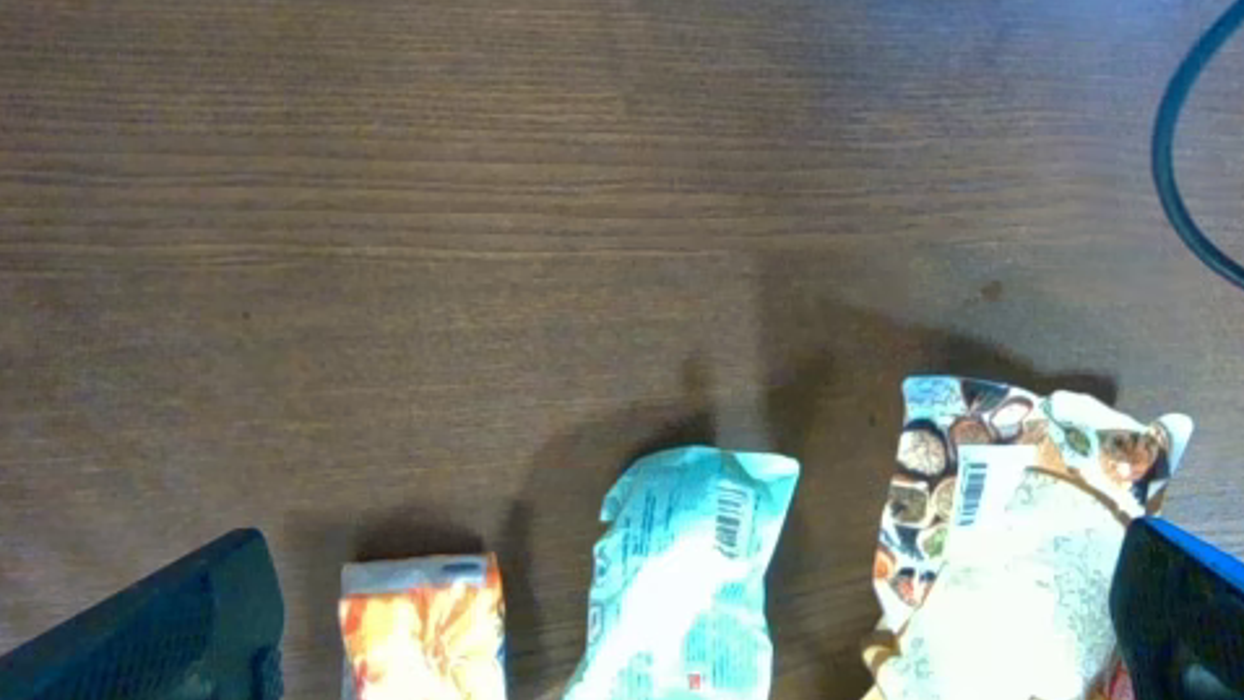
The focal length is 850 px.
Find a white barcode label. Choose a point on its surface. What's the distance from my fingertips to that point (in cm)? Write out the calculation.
Where the fingertips would meet: pixel (695, 571), depth ≈ 9.5 cm
White barcode label: pixel (732, 529), depth ≈ 28.9 cm
Ahead = object depth − fingertip depth = 28.9 − 9.5 = 19.4 cm
Right of the fingertips ≈ 1.1 cm
Down from the fingertips ≈ 5.4 cm
Distance = √(ahead² + right² + down²) = √(19.4² + 1.1² + 5.4²) = 20.2 cm
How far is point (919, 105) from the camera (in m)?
0.34
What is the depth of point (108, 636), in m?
0.07
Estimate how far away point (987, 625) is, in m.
0.33
